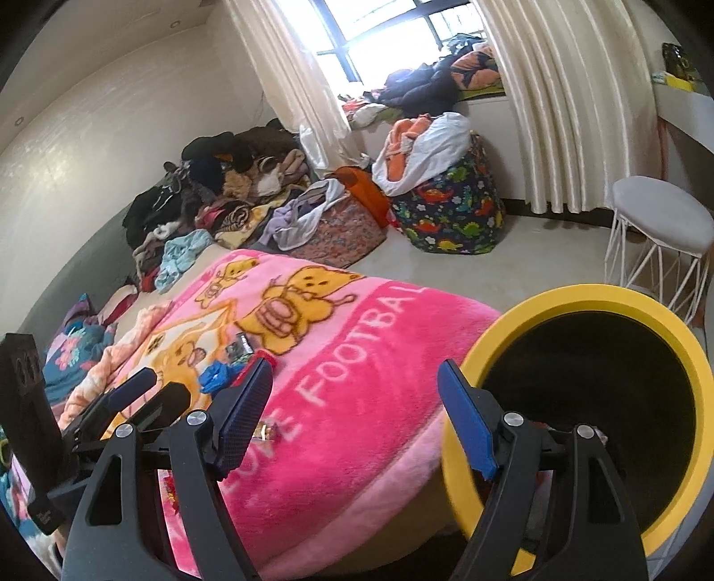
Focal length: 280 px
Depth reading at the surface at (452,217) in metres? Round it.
I'd say 1.1 m.
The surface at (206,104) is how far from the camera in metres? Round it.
Estimated at 1.8 m.
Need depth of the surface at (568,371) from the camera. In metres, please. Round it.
Roughly 0.2 m from the viewpoint.
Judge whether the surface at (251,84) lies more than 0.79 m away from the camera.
Yes.
